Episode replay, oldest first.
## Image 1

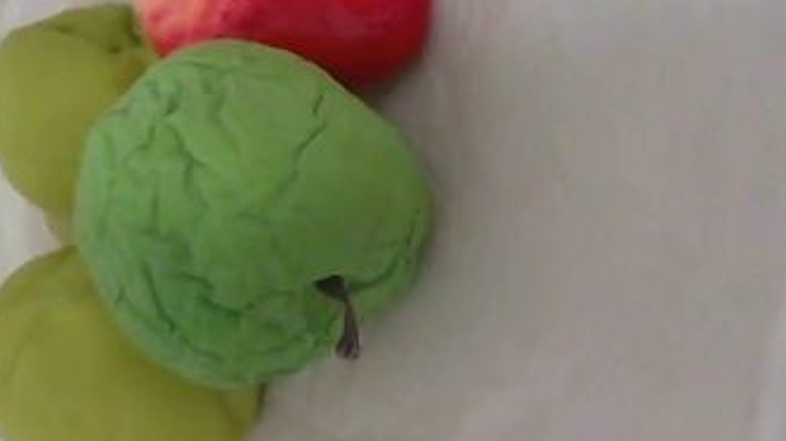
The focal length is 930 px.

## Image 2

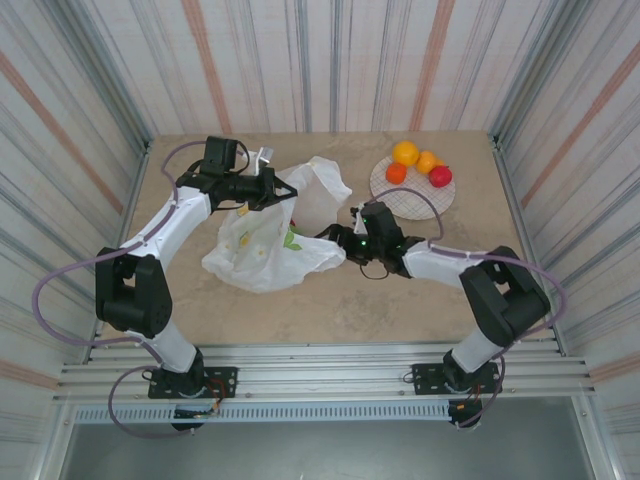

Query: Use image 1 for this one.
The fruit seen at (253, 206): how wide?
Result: Roughly 6.8 cm
